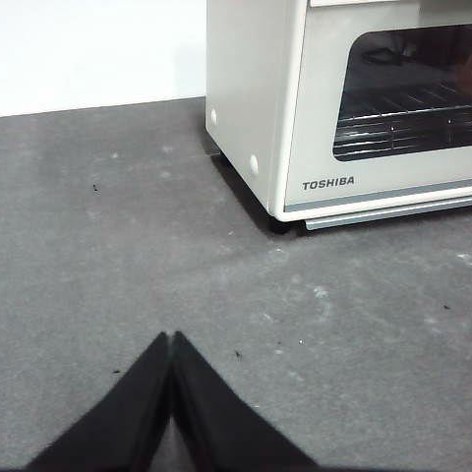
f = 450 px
1. State the up/down offset of the cream toaster oven at pixel (x=342, y=102) from the gripper's pointing line in the end effector's frame. Give it in m.
Up: 0.049 metres
2. Distance the end effector must still advance to draw level with the cream toaster oven at pixel (x=342, y=102)? Give it in m.
Approx. 0.217 metres
3. Tell me which way, left or right, the TCP should go for the cream toaster oven at pixel (x=342, y=102).
Right
